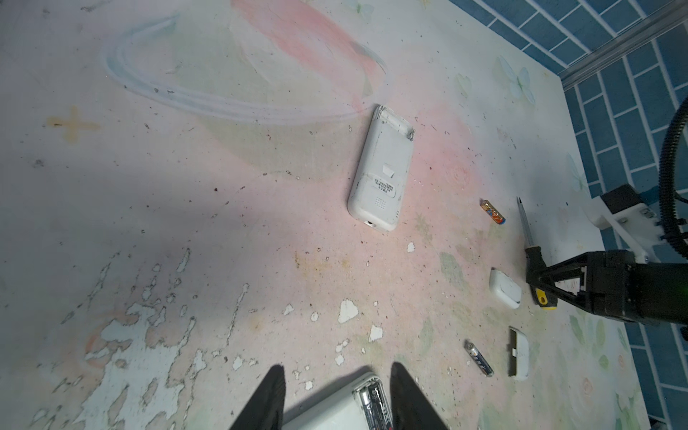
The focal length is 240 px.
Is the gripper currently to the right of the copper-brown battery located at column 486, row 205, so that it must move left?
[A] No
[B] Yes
[A]
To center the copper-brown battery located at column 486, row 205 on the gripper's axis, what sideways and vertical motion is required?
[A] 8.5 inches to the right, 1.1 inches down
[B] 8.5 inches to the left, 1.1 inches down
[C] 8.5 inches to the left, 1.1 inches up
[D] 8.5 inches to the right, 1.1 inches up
[A]
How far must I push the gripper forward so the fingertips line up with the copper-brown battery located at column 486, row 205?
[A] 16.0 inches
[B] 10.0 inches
[B]
